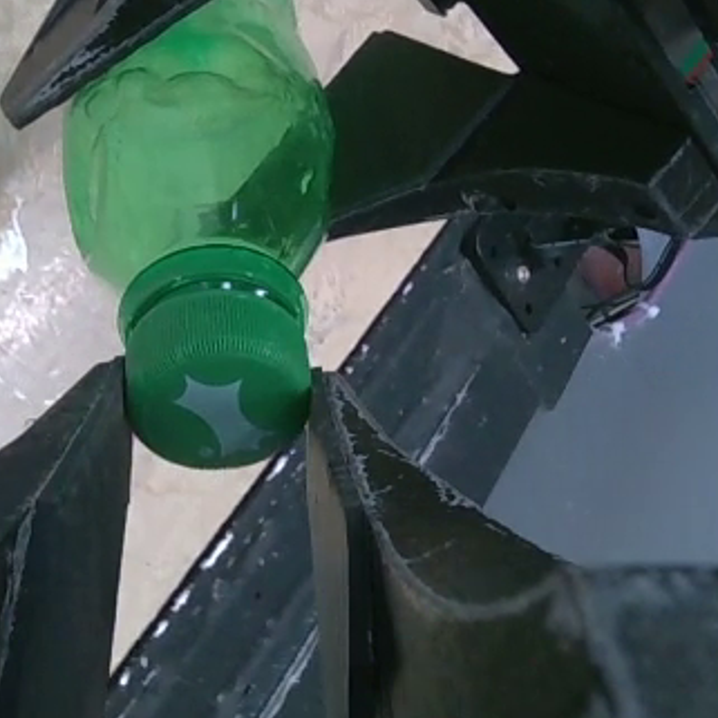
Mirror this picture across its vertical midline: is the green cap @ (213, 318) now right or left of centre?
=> Right
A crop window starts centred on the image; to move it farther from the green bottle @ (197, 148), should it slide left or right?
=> Right
